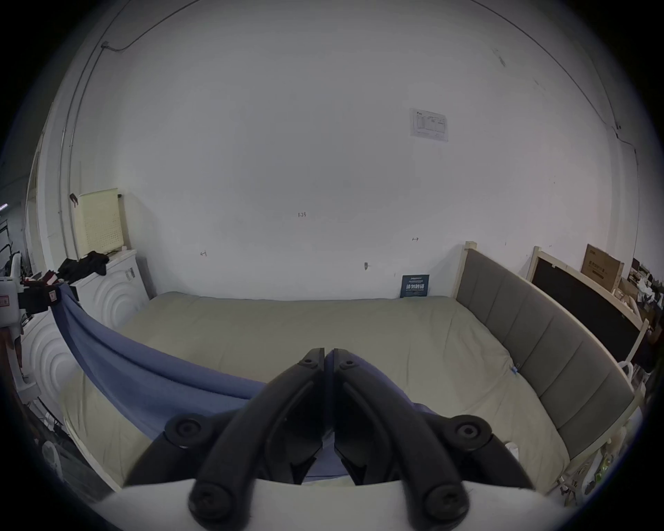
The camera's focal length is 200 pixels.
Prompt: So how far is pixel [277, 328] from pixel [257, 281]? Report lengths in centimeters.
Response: 37.5 centimeters

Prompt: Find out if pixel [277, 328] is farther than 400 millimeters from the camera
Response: yes

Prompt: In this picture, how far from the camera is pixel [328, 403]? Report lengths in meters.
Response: 0.084 meters

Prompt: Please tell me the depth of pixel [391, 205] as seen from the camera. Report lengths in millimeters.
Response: 942 millimeters

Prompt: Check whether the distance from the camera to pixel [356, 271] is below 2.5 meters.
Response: yes

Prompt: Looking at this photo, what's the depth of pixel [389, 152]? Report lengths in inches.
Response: 33.3 inches

